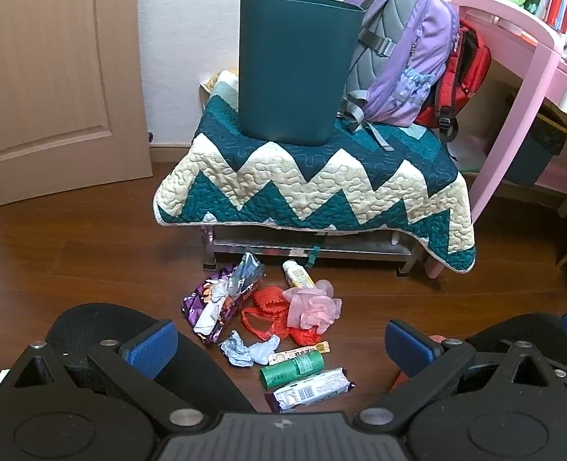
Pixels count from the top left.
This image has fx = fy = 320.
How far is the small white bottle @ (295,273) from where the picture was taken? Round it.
Its depth is about 82 centimeters.

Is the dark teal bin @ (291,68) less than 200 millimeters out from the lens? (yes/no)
No

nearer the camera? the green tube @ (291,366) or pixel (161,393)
Closer: pixel (161,393)

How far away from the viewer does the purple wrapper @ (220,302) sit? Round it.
Depth: 72 centimeters.

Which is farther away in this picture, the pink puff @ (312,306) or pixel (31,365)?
The pink puff @ (312,306) is further.

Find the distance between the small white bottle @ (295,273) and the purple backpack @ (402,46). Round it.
Looks like 60 centimeters.

